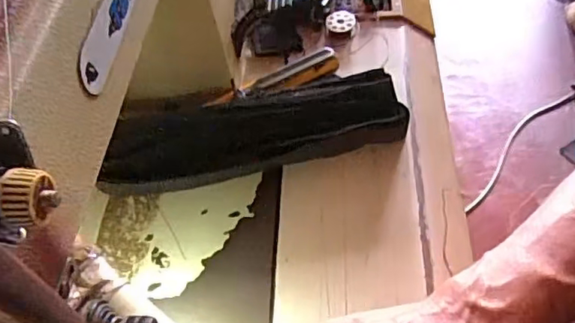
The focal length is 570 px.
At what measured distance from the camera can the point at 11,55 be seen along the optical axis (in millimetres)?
170

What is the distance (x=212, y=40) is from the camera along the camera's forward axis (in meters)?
0.409

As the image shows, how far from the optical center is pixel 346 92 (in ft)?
1.332

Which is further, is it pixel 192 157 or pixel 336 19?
pixel 336 19

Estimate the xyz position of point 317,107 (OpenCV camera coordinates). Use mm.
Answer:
(22, -38, 402)

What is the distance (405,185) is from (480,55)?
1.308 meters

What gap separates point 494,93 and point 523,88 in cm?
7.9

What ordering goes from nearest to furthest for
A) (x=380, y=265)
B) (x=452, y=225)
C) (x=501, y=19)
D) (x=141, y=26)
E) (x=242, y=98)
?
(x=141, y=26) → (x=380, y=265) → (x=452, y=225) → (x=242, y=98) → (x=501, y=19)

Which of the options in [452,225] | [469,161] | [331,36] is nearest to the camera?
[452,225]

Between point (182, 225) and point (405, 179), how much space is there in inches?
6.08

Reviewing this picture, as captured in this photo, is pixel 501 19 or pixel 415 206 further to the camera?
pixel 501 19

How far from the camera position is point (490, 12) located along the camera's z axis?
1677 millimetres

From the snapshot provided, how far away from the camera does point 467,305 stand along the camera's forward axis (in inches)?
10.98

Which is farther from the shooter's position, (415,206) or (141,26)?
(415,206)

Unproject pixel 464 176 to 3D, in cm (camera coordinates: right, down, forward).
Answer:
(41.2, 3.4, 131.8)

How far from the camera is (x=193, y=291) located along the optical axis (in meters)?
0.349

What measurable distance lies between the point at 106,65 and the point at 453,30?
1550 mm

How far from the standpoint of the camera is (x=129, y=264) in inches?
14.37

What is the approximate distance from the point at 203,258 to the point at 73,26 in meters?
0.199

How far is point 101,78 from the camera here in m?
0.214

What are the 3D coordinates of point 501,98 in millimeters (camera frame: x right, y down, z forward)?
(564, -167, 1492)

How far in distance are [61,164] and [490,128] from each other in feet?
4.495

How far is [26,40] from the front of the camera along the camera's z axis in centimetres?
17.6
